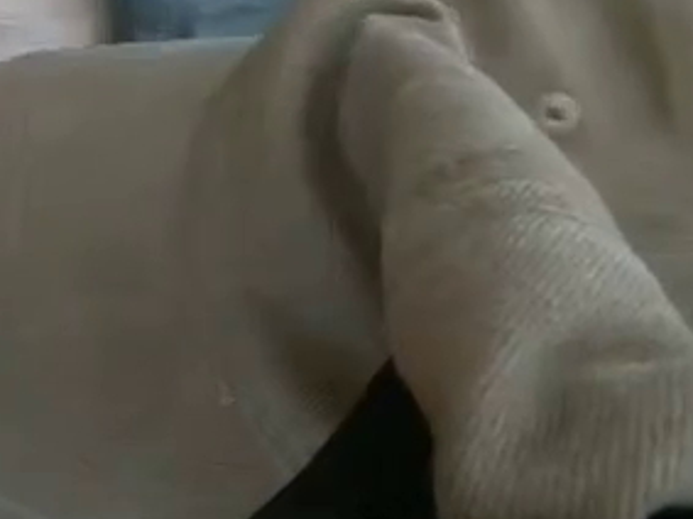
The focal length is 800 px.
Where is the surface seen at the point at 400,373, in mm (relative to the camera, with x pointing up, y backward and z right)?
(-13, -90, 6)

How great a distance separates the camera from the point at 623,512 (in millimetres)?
62

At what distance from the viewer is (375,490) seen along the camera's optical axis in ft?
0.215

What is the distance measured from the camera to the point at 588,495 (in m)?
0.066

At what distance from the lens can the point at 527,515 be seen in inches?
2.73

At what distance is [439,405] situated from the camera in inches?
3.14

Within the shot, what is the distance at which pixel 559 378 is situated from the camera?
0.078 meters

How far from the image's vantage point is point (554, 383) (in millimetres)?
77

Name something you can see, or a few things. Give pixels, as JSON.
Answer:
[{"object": "tan hat", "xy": [571, 253]}]

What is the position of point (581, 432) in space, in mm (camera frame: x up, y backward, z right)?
(-16, -74, 22)

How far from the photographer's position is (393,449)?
2.90 inches
